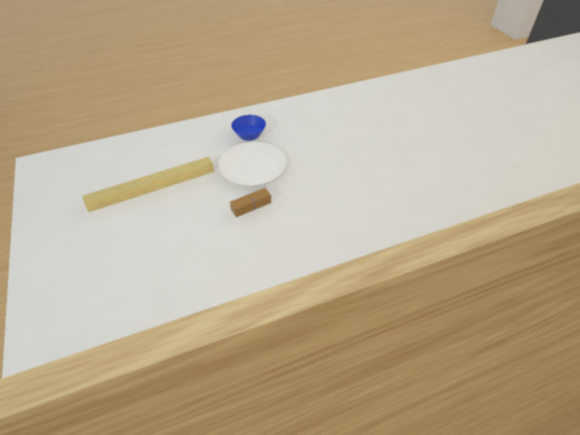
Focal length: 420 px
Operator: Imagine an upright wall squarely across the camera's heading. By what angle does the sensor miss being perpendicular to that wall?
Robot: 43 deg
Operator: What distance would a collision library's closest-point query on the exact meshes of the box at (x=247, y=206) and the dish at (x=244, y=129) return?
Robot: 0.172 m
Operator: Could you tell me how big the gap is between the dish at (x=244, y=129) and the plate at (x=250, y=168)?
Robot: 0.012 m
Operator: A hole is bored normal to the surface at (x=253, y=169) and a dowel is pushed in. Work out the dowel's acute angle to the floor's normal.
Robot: 0 deg
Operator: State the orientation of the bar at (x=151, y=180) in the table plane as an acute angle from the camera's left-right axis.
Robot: 27 deg
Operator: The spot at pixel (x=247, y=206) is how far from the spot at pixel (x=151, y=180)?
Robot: 0.209 m
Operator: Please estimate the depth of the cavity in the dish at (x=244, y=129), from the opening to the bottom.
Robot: 0.021 m
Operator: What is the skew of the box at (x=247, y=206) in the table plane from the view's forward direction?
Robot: 60 deg
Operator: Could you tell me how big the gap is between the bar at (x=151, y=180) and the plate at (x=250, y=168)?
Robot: 0.011 m
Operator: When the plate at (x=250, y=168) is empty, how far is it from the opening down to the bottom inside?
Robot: 0.009 m
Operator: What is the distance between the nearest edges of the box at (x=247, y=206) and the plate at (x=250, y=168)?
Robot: 0.024 m
